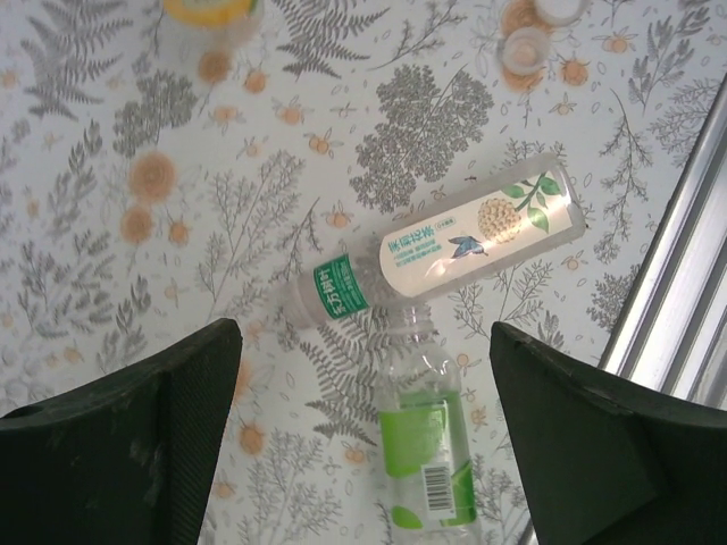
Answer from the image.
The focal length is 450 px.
**Question:** I want the one farther from the camera, the white-labelled bottle at (443, 251) or the surface at (632, 206).
a: the white-labelled bottle at (443, 251)
b: the surface at (632, 206)
**Answer:** b

**Question:** What's the range from the camera to the green-labelled bottle at (426, 444)?
a: 0.27m
b: 0.59m
**Answer:** a

**Question:** Guess how far the surface at (177, 270) is from the lens.
a: 0.24m
b: 0.36m
c: 0.53m
**Answer:** b

**Question:** What's the distance from my viewpoint to the surface at (227, 458)?
a: 0.93m
b: 0.35m
c: 0.57m
d: 0.21m
**Answer:** b

**Question:** Depth check: which is nearer the camera, the surface at (36, 168) or the surface at (393, 477)?
a: the surface at (393, 477)
b: the surface at (36, 168)
**Answer:** a

